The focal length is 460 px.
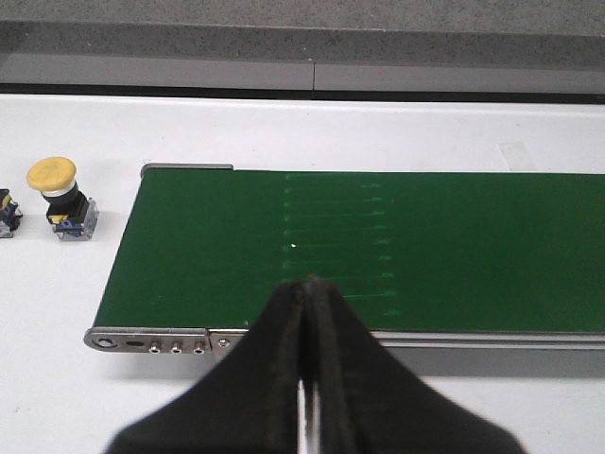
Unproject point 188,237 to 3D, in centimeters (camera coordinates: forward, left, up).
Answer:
(35.6, 8.8, -2.4)

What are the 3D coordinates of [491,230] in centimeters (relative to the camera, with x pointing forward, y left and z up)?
(36.4, -14.7, -1.9)

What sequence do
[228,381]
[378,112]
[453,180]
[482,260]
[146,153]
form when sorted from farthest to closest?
[378,112] > [146,153] > [453,180] > [482,260] > [228,381]

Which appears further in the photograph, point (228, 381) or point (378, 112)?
point (378, 112)

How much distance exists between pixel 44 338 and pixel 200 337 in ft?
0.51

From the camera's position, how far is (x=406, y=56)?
0.54 meters

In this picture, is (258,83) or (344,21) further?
(258,83)

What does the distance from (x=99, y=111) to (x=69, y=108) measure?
38 millimetres

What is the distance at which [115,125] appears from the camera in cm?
54.5

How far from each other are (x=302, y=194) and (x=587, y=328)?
22.3cm

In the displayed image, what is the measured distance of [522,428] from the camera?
0.33 meters

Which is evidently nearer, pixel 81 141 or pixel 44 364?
pixel 44 364

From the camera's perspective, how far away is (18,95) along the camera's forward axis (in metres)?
0.58

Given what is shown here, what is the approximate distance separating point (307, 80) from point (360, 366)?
52.9cm

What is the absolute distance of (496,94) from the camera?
23.01 inches

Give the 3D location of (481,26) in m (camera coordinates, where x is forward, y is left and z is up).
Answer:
(0.520, -0.198, 0.199)

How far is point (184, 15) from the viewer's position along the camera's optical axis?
0.52 metres

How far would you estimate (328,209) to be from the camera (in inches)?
14.83

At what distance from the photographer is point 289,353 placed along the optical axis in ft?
0.27

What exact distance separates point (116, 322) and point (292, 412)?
271 millimetres

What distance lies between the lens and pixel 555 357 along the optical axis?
36.8 cm

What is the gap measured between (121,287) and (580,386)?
1.140ft

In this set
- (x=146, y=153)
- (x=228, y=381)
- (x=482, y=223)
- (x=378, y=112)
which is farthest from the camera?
(x=378, y=112)
